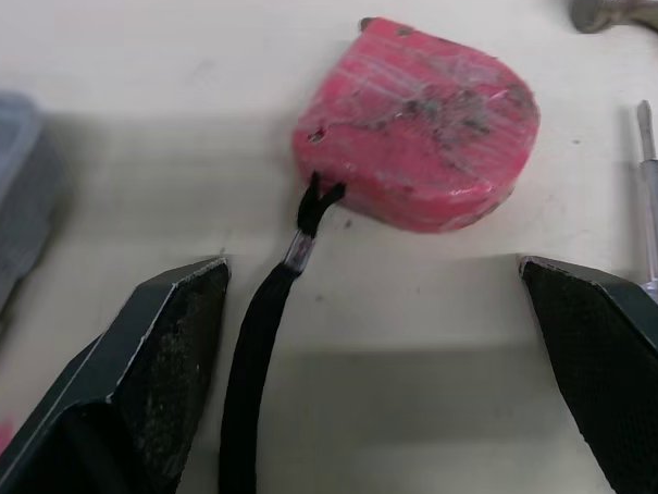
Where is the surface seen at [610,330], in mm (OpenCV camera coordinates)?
(46, 14, 68)

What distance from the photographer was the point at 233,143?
12.7 cm

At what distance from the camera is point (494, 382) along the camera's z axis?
93 millimetres

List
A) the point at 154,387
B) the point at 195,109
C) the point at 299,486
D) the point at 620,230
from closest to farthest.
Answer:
the point at 154,387, the point at 299,486, the point at 620,230, the point at 195,109

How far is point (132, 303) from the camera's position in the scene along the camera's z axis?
7.0cm

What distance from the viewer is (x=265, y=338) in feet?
0.316

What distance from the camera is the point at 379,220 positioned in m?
0.111

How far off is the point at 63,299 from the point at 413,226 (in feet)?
0.281

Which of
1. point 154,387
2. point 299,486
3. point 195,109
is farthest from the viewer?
point 195,109

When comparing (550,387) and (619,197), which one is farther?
(619,197)

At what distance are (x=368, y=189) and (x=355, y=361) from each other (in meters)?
0.040

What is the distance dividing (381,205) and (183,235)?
2.02 inches

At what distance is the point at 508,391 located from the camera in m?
0.092

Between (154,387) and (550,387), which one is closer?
(154,387)

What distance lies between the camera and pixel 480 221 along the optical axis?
0.369ft

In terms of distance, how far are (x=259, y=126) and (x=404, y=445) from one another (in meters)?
0.096

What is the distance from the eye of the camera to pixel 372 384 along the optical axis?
0.311ft

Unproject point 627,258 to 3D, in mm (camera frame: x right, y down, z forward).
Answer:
(75, 3, 106)

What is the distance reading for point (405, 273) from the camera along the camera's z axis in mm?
107

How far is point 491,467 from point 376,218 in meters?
0.061

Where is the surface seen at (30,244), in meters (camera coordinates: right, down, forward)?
(-0.070, -0.001, 0.101)

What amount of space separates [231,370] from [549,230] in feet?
0.286
